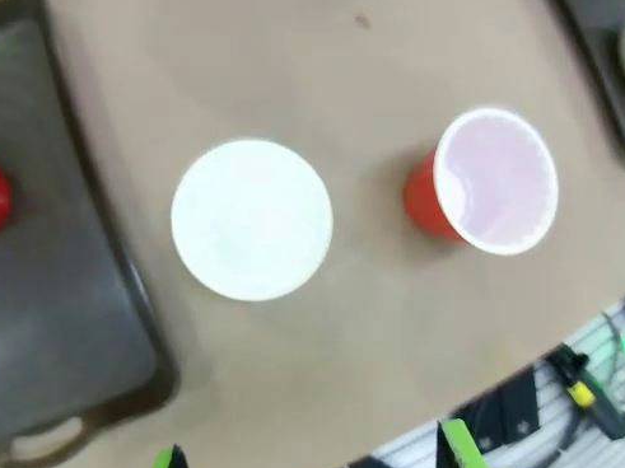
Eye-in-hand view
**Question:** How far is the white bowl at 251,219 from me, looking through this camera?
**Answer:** 12.4 inches

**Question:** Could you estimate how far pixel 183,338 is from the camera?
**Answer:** 13.8 inches

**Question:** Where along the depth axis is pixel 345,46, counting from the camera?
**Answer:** 14.3 inches

